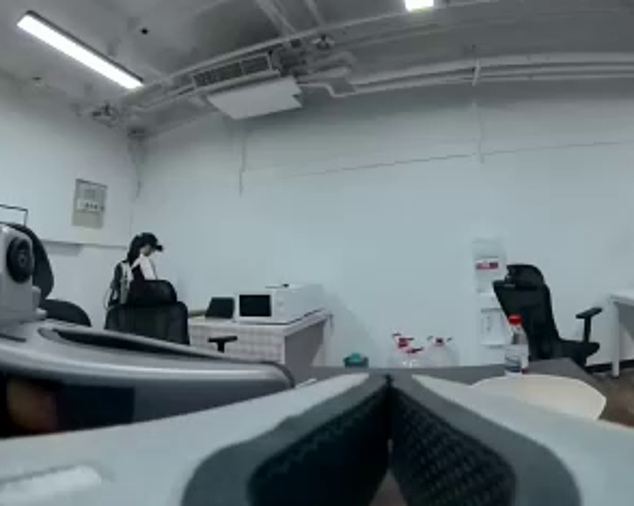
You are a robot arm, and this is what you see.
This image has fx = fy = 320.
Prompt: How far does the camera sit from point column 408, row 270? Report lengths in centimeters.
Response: 317.0 cm

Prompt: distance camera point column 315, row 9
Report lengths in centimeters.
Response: 278.9 cm

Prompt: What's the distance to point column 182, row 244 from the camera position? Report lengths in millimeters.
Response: 4265 mm

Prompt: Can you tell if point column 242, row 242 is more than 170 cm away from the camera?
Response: yes

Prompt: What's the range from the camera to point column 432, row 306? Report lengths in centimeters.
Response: 304.5 cm

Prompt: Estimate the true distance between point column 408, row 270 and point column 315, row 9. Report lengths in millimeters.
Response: 2813 mm

